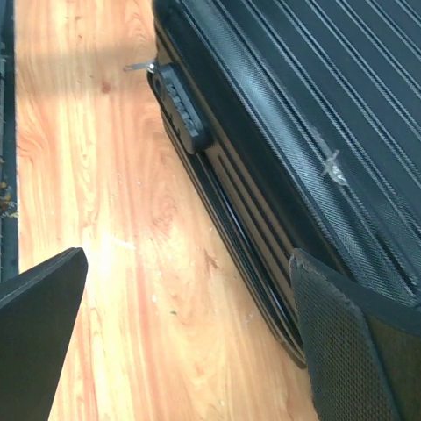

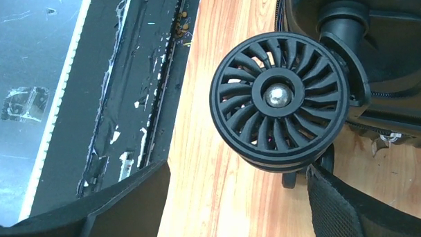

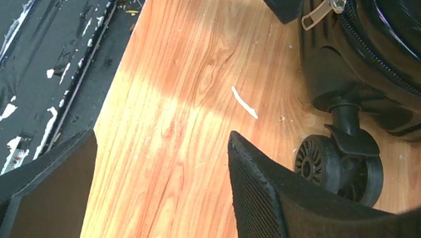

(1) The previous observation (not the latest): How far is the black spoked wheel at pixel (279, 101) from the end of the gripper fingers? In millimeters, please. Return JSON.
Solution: {"answer_mm": 52}
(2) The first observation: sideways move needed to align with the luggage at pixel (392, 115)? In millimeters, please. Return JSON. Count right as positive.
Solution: {"right_mm": 116}
